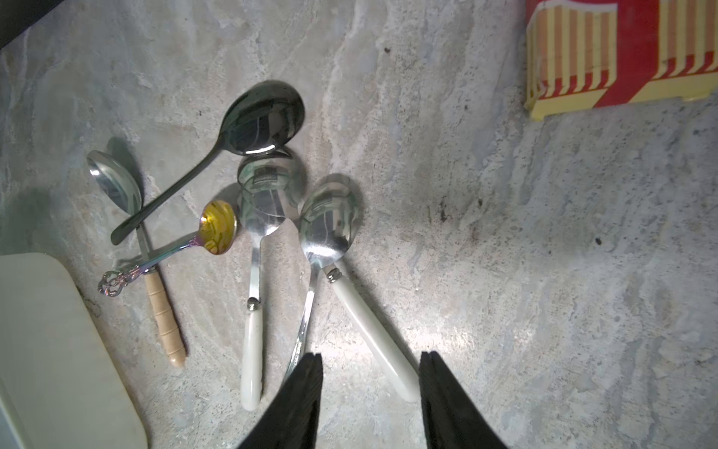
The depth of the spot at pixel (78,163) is 21.6 centimeters.
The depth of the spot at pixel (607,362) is 12.6 centimeters.
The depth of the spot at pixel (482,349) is 14.1 centimeters.
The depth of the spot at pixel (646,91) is 10.1 centimeters.
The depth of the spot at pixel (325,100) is 15.0 centimeters.
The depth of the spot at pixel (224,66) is 16.7 centimeters.
